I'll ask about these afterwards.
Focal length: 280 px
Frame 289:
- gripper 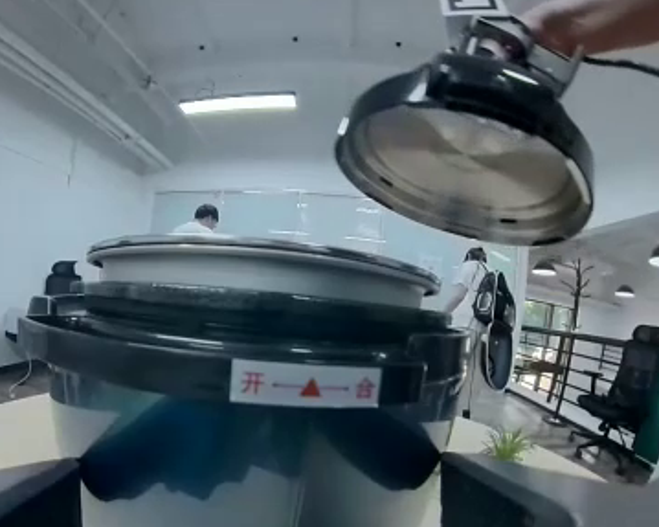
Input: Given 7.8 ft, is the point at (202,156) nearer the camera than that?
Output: nope
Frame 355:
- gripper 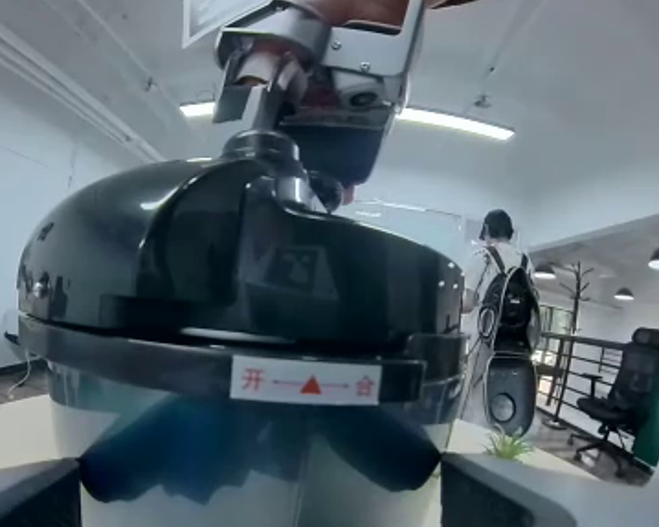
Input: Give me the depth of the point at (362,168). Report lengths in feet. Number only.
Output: 0.8
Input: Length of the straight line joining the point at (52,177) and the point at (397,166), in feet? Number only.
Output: 14.1
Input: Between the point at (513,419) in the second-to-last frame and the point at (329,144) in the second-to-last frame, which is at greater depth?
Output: point at (329,144) in the second-to-last frame
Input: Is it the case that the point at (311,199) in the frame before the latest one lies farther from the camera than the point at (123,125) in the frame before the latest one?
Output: yep
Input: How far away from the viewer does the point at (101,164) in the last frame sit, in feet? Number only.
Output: 9.5
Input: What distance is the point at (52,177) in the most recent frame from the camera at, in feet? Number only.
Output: 7.0
